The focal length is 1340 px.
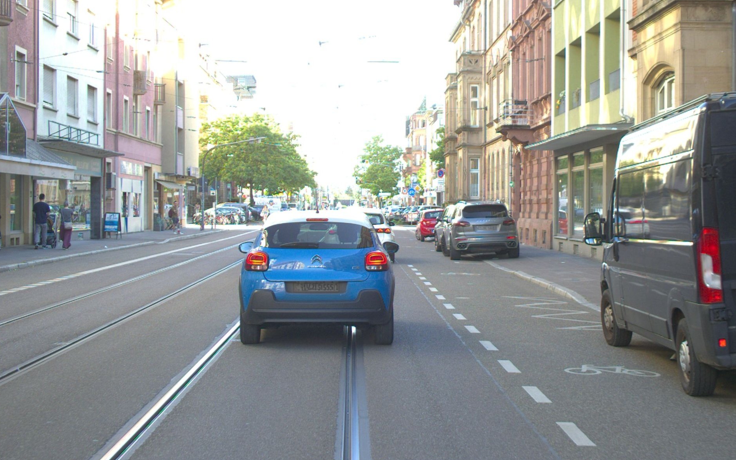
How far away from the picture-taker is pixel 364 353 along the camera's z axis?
14.0m

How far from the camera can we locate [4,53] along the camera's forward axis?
4291 centimetres

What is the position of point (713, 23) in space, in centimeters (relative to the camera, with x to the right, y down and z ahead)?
(600, -357, 2324)

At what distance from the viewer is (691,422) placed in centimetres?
994

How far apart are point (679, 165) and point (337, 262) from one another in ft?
12.7

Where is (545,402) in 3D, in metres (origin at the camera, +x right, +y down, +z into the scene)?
(1.44, 1.38, 10.84)

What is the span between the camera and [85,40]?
176 feet

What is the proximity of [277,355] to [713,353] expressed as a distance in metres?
4.73

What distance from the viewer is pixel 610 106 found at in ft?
118

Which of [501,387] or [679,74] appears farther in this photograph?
[679,74]

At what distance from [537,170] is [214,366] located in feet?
133

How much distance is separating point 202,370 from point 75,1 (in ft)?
138

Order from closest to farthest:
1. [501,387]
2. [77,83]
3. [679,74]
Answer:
[501,387]
[679,74]
[77,83]

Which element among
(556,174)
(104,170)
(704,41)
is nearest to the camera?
(704,41)

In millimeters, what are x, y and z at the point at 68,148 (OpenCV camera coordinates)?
(-11318, -3070, 50557)

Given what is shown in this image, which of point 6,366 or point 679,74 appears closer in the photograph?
point 6,366

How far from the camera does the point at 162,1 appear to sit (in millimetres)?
73964

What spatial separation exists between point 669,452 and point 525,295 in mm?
14834

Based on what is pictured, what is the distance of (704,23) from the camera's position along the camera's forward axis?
23.2 meters

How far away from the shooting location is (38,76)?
46092 mm

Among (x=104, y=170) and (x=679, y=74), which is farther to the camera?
(x=104, y=170)

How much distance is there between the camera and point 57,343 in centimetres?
1499

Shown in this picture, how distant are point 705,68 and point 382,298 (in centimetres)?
1149
